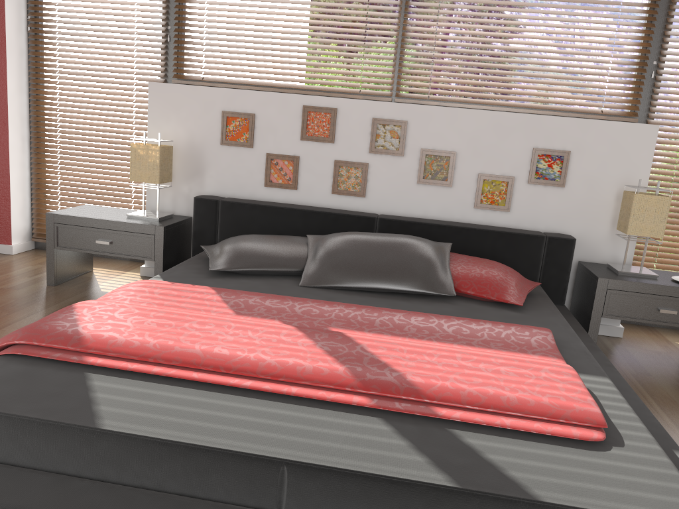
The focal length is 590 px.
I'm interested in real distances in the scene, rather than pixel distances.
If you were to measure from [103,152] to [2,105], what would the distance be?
2.19ft

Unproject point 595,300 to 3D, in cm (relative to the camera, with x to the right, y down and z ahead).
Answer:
(128, 23, 294)

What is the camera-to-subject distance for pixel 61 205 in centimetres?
405

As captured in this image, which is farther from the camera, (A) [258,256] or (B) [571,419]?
(A) [258,256]

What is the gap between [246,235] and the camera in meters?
2.97

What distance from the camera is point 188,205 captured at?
3.63m

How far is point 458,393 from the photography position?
1.61 m

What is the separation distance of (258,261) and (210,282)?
0.27 m

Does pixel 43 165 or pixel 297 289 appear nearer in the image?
pixel 297 289

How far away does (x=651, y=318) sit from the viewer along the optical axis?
2.93m

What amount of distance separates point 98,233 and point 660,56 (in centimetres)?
334

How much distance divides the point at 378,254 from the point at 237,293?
723 millimetres

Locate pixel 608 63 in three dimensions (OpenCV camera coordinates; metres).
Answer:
(1.57, -1.11, 3.44)

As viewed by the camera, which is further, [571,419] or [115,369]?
[115,369]

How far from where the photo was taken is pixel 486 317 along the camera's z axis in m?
2.48

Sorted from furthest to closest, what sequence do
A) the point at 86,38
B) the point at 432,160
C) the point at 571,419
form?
the point at 86,38
the point at 432,160
the point at 571,419

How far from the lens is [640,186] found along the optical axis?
302 cm

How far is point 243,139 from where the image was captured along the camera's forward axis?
3.49 metres

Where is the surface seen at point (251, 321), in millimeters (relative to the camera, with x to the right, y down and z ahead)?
(-303, 230, 2027)

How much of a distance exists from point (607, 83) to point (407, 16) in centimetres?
124

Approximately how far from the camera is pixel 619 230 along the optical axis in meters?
3.11

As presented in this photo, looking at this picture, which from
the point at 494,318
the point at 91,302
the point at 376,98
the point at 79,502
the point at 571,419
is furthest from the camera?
the point at 376,98

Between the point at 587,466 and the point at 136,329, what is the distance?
4.37 feet
